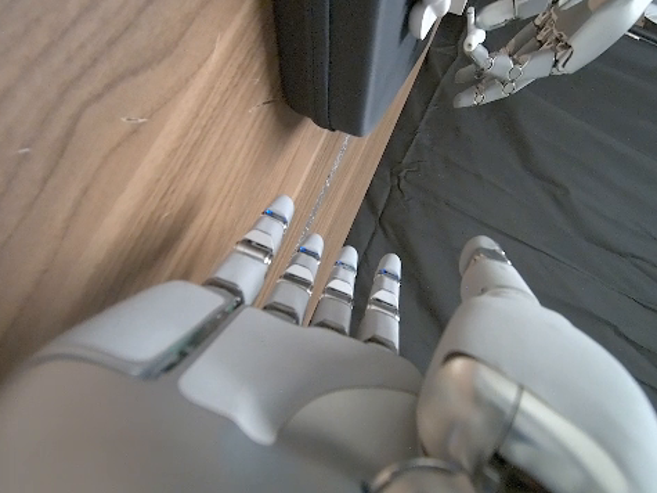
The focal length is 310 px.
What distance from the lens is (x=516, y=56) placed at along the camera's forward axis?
1.019 ft

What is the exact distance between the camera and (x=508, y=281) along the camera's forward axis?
8.8 cm

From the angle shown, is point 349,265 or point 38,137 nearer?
point 38,137

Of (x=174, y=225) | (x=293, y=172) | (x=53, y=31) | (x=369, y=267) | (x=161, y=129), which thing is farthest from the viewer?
(x=369, y=267)

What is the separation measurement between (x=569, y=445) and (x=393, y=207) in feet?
2.232

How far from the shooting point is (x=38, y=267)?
0.457 ft

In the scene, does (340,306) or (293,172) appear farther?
(293,172)

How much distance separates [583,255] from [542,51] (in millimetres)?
556

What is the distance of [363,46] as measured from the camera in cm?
19.3

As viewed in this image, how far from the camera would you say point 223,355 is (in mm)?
66

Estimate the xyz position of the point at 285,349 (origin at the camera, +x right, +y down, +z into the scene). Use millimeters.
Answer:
(-9, 22, 70)

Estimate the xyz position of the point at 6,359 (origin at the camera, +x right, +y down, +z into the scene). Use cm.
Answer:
(-13.4, 4.4, 14.0)

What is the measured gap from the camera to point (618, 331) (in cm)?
59.9

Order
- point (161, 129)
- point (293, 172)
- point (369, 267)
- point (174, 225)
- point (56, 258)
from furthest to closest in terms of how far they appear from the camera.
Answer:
point (369, 267) > point (293, 172) > point (174, 225) > point (161, 129) > point (56, 258)

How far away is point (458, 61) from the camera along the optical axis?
2.708ft

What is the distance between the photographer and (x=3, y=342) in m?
0.137

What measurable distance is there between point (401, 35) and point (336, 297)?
0.200 metres

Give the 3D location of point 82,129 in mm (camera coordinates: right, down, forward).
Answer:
(-99, -43, 136)

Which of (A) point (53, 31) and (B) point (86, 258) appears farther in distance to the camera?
(B) point (86, 258)

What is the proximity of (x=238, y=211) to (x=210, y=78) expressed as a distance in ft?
0.316

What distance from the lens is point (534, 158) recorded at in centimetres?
73.2

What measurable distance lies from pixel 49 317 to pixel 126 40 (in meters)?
0.117

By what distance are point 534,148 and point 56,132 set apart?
0.895m
